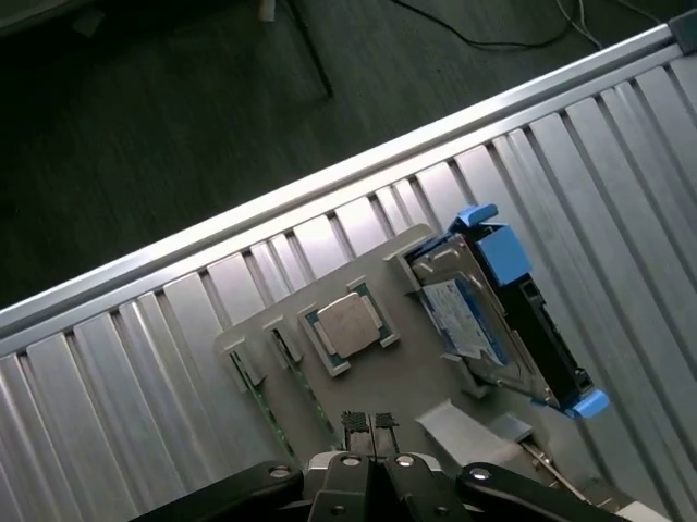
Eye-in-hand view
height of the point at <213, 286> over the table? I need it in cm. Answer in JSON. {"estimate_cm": 0.0}
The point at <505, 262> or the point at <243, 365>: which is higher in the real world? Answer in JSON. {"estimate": "point at <505, 262>"}
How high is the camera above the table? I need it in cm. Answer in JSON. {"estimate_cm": 37.0}
